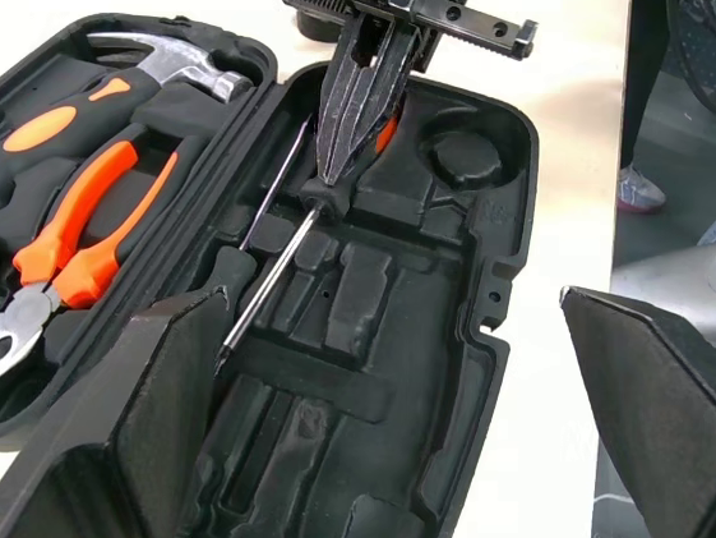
- Checking: how far is the surface at (352, 183) from the surface at (38, 348)?
- 15.1 cm
- Give the 3D distance separating the surface at (213, 461) and the surface at (235, 254).
- 8.6 cm
- How far away from the viewer does the surface at (120, 343) sit?
- 7.2 cm
